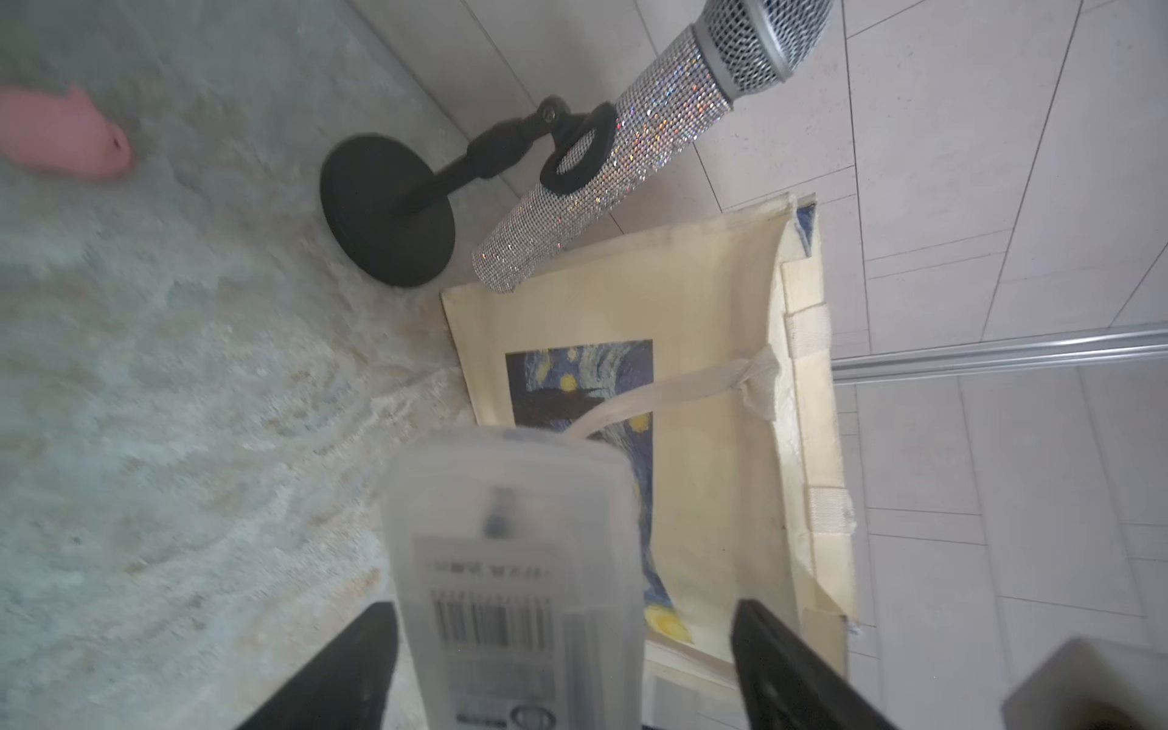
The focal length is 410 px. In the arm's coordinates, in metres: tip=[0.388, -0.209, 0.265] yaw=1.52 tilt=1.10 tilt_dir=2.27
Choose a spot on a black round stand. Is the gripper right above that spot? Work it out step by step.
Black round stand: at (403, 247)
Spot straight below the gripper: (217, 527)
Offset right in the picture ≈ 0.090 m
Offset up in the picture ≈ 0.196 m
Picture right, in the arm's axes = (cos(yaw), sin(yaw)) = (cos(1.52), sin(1.52)) = (0.051, 0.999)
Picture up, in the arm's axes = (-sin(yaw), cos(yaw)) = (-0.999, 0.051)
Move = offset right × picture right + offset up × picture up = 0.090 × (0.051, 0.999) + 0.196 × (-0.999, 0.051) = (-0.191, 0.100) m
Target = tip + move = (0.388, -0.209) + (-0.191, 0.100) = (0.197, -0.109) m
Distance to move = √((-0.191)² + 0.100²) = 0.216 m
Lined up (within 0.02 m)? 0.216 ≥ 0.02, so no
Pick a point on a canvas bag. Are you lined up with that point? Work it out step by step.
Canvas bag: at (699, 300)
Spot straight below the gripper: (217, 527)
Offset right in the picture ≈ 0.149 m
Offset up in the picture ≈ 0.122 m
Picture right, in the arm's axes = (cos(yaw), sin(yaw)) = (cos(1.52), sin(1.52)) = (0.051, 0.999)
Picture up, in the arm's axes = (-sin(yaw), cos(yaw)) = (-0.999, 0.051)
Move = offset right × picture right + offset up × picture up = 0.149 × (0.051, 0.999) + 0.122 × (-0.999, 0.051) = (-0.114, 0.155) m
Target = tip + move = (0.388, -0.209) + (-0.114, 0.155) = (0.274, -0.054) m
Distance to move = √((-0.114)² + 0.155²) = 0.192 m
Lined up (within 0.02 m)? 0.192 ≥ 0.02, so no
